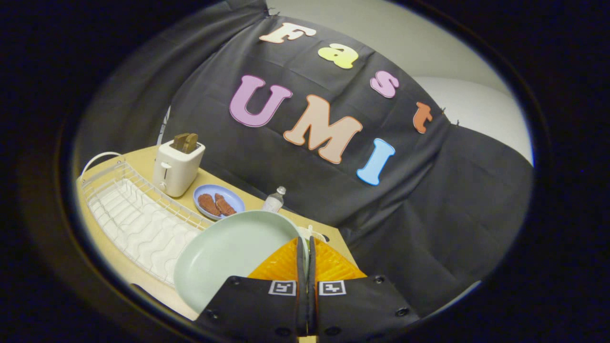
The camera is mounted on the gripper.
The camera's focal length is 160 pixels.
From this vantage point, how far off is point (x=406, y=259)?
692 mm
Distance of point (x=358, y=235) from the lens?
941 mm
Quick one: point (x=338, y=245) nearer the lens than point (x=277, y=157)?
yes
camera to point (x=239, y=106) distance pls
676 mm
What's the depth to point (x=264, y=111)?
705 mm
